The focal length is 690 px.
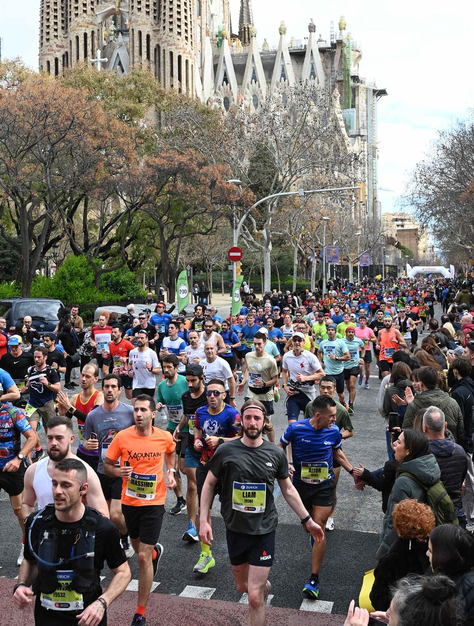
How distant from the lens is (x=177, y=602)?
5398 millimetres

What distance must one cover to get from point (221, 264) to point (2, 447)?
212 feet

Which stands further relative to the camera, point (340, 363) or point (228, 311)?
point (228, 311)

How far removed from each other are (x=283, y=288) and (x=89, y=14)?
117 feet

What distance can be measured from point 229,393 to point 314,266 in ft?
146

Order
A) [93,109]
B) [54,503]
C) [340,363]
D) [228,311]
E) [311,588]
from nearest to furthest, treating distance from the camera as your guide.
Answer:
[54,503] → [311,588] → [340,363] → [93,109] → [228,311]

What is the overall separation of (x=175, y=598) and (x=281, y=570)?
101 centimetres

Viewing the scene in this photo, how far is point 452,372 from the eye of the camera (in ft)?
28.1

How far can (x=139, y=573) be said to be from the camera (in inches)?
216

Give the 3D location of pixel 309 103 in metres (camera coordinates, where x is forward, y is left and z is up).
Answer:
(33.53, -3.49, 10.18)

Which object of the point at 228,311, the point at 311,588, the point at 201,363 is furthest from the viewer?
the point at 228,311

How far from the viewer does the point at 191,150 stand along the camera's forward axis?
34.4 metres

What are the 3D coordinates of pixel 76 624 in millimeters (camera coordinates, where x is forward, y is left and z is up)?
(3506, 811, -1581)

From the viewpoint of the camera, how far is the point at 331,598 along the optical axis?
544 centimetres

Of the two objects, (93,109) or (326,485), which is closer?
(326,485)

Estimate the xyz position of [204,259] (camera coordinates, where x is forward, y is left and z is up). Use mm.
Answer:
(61688, 2904, 4788)

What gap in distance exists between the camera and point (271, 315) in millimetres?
18422

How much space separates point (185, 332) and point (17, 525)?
8233 mm

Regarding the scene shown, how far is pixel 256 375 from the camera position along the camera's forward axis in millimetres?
9711

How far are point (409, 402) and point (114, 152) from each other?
88.6 feet

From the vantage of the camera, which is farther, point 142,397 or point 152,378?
point 152,378

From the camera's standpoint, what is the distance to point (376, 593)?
151 inches

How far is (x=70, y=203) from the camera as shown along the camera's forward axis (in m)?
32.2
